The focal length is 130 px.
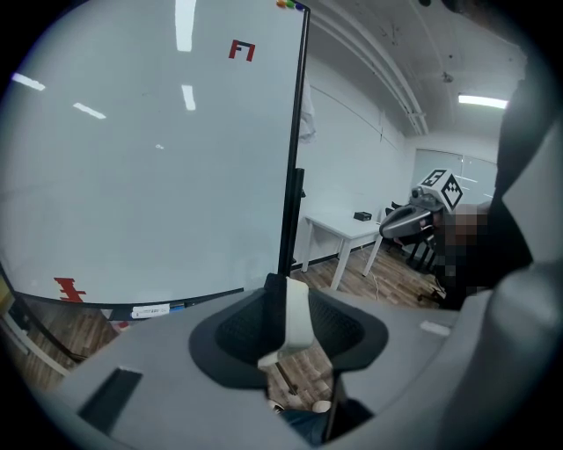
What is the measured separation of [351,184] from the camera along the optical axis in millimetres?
1716

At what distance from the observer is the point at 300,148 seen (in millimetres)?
1232

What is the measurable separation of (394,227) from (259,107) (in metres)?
0.350

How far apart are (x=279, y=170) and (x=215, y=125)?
15.4cm

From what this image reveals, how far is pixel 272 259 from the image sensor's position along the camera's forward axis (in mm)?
352

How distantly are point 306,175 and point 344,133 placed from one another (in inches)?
31.98

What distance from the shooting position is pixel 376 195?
2114 mm

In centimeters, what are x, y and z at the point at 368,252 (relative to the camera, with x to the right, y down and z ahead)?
(168.2, 56.3, 234.3)

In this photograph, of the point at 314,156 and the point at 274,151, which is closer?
the point at 274,151

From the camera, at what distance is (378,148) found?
178.0cm

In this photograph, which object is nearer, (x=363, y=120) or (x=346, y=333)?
(x=346, y=333)

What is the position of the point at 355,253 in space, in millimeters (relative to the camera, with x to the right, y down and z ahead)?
(1365, 551, 2288)

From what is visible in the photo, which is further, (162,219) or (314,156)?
(314,156)

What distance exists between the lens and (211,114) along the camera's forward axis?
177 mm

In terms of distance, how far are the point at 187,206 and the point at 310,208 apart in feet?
4.618

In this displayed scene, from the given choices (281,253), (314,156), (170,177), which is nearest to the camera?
(170,177)

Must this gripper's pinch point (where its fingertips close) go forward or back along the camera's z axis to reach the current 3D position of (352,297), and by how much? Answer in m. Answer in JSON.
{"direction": "back", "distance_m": 0.028}

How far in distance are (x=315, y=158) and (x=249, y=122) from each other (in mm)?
1312

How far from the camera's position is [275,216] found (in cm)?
31.2

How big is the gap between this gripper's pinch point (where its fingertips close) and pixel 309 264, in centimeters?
185.1

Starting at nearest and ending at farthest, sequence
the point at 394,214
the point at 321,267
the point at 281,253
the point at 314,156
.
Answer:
the point at 394,214 < the point at 281,253 < the point at 314,156 < the point at 321,267

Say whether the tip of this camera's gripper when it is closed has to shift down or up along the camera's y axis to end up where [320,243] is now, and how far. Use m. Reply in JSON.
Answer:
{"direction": "down", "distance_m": 0.223}

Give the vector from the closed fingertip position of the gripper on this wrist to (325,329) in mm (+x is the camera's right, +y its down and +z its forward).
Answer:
(24, 25, -28)

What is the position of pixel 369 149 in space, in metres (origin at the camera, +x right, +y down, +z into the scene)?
(1.347, -1.162, 1.691)

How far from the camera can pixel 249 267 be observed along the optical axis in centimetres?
32.5

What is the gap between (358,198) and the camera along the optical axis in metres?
1.882
